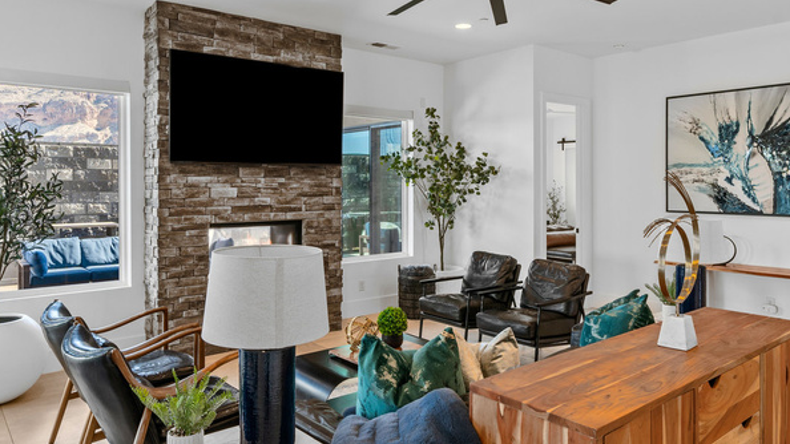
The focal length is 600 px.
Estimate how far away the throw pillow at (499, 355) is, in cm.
240.6
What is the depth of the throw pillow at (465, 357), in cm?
220.9
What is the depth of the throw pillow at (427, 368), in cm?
207.2
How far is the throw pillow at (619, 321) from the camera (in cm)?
284.8
